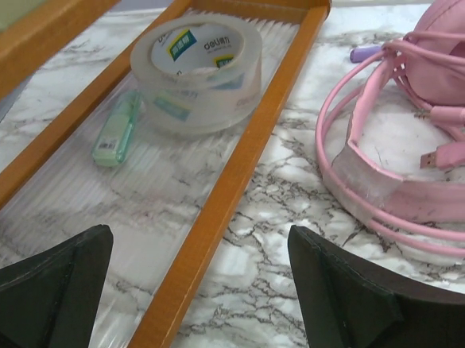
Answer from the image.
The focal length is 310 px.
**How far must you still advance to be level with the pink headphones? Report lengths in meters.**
0.149

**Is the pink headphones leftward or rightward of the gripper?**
right

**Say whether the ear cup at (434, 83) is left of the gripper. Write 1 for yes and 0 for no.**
0

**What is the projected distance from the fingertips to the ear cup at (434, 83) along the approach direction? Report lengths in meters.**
0.148

